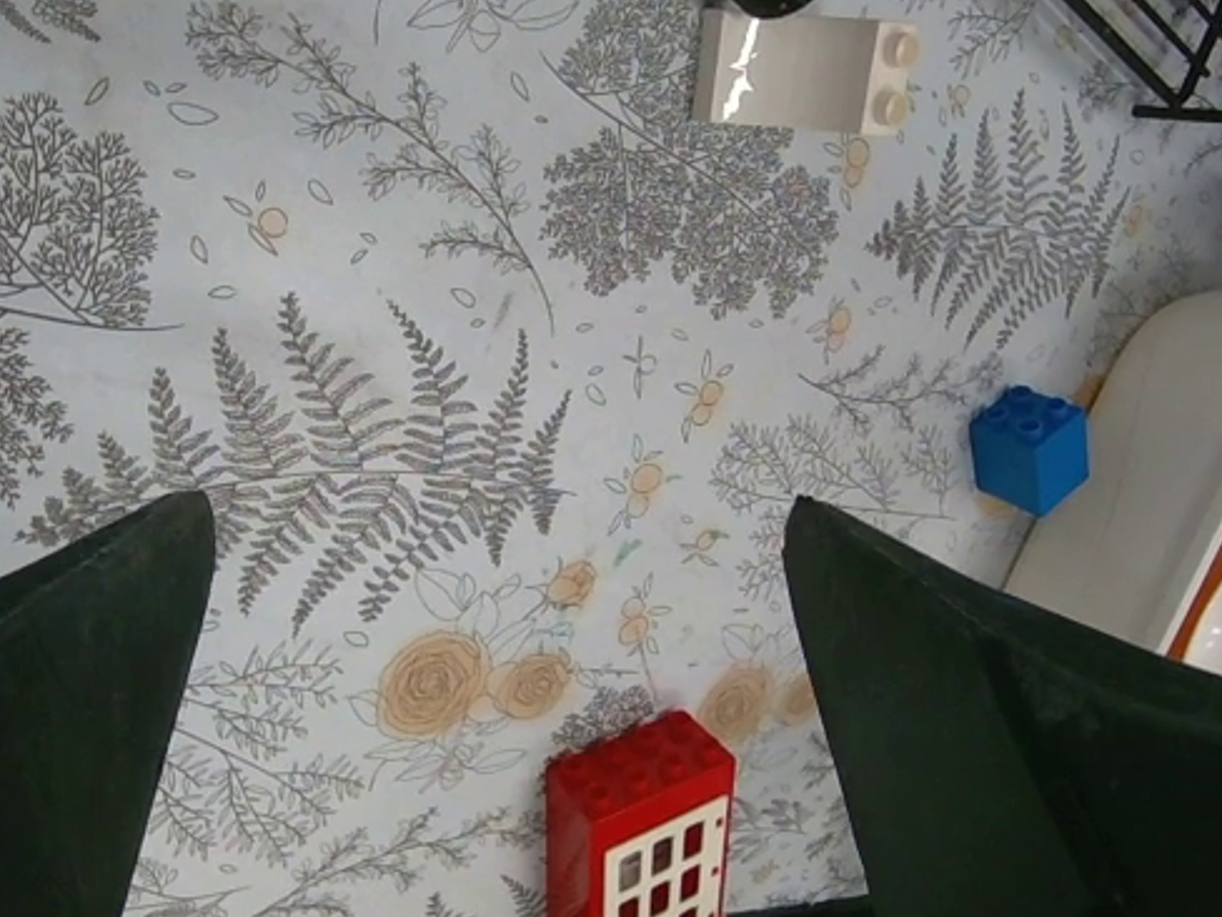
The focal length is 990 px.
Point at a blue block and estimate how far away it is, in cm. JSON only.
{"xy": [1032, 437], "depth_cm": 39.5}
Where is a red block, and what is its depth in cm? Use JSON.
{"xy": [637, 805], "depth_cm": 34.1}
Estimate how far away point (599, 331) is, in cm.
30.6
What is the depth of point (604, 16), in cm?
27.1
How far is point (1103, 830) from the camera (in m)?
0.071
